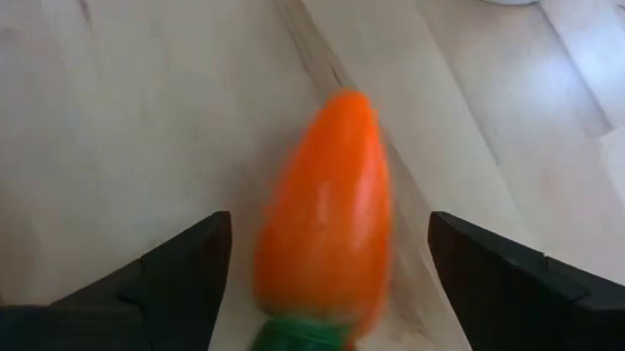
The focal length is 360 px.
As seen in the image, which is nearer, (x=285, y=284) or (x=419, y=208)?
(x=285, y=284)

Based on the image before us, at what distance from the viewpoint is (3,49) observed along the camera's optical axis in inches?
4.71

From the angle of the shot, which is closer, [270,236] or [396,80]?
[270,236]

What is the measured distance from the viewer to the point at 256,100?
0.131 metres

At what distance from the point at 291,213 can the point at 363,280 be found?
0.084 ft

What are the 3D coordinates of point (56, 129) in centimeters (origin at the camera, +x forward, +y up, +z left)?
(11.9, 1.5, 8.6)

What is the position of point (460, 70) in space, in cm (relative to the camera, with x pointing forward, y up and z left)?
(14.5, 4.2, -6.0)

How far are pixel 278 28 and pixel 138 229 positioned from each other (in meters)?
0.088

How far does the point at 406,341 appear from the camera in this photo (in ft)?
0.415

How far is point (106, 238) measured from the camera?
117mm

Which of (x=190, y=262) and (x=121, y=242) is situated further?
(x=121, y=242)

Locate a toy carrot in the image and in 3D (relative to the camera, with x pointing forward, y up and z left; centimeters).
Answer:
(328, 233), at (9.5, -1.5, -0.4)

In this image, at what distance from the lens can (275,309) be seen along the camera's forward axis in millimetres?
97

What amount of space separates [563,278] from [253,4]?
0.128 m

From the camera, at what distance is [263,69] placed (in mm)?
133

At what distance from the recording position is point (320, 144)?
0.106m

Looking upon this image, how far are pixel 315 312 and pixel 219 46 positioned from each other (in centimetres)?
9.7

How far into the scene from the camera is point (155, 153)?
4.83 inches
